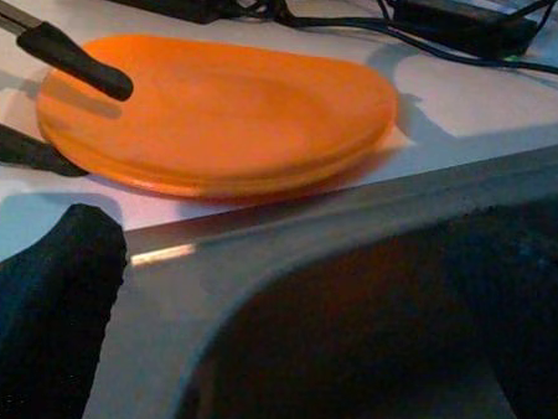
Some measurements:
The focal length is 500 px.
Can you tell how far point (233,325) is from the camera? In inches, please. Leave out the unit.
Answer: 6.9
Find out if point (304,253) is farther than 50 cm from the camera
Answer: no
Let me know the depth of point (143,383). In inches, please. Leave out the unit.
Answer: 5.6
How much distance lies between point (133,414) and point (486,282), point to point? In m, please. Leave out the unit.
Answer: 0.098
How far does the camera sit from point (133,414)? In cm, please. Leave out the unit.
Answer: 13.4
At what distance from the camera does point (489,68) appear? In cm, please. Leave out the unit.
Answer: 45.1
